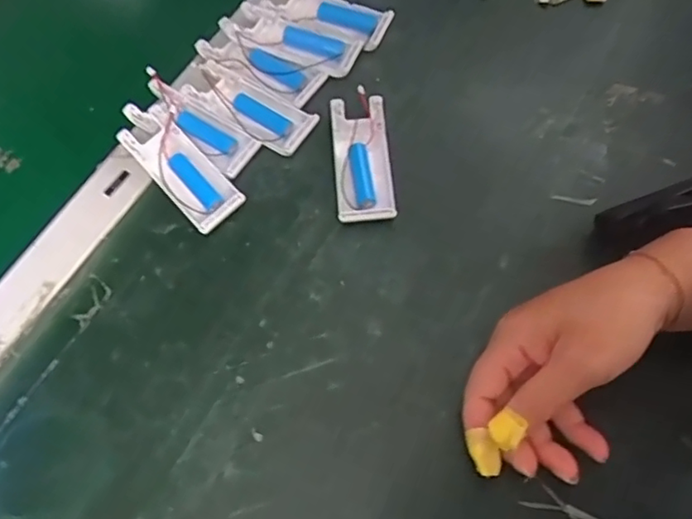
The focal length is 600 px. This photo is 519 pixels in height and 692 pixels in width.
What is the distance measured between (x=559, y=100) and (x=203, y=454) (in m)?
0.361

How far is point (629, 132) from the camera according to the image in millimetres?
453

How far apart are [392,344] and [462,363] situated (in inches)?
1.76

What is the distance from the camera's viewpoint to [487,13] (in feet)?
1.691

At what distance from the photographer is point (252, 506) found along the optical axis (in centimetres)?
34.2

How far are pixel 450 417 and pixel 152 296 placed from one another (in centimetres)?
21.1

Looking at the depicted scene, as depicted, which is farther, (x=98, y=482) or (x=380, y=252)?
(x=380, y=252)

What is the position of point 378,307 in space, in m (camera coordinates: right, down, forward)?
(0.022, 0.032, 0.398)

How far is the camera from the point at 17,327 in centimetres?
39.4

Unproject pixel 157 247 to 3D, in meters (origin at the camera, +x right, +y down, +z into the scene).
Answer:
(-0.133, -0.009, 0.419)

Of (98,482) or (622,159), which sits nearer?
(98,482)

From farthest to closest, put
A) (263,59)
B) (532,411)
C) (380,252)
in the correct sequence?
1. (263,59)
2. (380,252)
3. (532,411)

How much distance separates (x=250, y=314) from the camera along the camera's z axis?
0.395 m

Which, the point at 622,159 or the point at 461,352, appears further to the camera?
the point at 622,159

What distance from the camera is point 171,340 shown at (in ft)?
1.273

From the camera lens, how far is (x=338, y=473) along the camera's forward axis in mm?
348

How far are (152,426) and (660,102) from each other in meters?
0.435

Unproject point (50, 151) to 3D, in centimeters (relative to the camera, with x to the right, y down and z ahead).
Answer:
(-54.7, -19.9, 109.9)

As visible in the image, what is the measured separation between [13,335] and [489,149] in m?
0.354

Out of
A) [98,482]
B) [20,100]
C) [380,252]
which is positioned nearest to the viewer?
[98,482]

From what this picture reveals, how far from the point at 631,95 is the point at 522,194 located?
12.7cm

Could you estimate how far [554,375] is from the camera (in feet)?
1.033

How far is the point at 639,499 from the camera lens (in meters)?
0.358
